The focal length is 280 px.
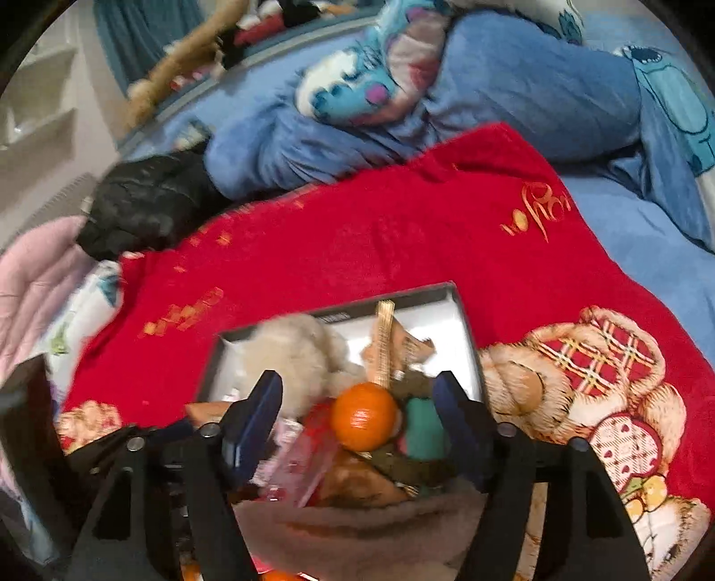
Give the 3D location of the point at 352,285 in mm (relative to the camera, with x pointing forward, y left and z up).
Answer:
(275, 4, 18)

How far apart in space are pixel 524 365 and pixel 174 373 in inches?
14.12

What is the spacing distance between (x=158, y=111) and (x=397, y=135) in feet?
3.773

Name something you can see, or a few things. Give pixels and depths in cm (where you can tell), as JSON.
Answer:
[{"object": "clear pink wrapper", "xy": [303, 461]}, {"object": "bright tangerine", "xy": [363, 414], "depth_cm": 13.3}]

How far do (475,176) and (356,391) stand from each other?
29.9 centimetres

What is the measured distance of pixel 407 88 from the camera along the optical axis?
1.126ft

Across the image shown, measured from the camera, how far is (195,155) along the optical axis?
666 mm

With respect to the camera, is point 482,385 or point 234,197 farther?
point 234,197

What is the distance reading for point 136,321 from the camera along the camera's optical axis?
407 mm

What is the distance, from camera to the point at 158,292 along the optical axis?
44.8cm

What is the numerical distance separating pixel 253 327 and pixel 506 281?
21.4 cm

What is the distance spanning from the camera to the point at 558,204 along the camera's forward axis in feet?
0.731

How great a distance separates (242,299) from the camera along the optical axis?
1.076ft

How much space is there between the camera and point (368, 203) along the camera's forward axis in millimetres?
361

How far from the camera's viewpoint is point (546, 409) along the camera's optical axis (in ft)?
0.423

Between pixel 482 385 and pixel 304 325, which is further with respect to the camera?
pixel 304 325

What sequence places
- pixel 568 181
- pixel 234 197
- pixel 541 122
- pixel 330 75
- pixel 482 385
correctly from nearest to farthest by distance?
pixel 482 385 → pixel 541 122 → pixel 568 181 → pixel 330 75 → pixel 234 197

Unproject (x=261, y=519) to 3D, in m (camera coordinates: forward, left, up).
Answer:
(0.090, 0.043, -0.096)
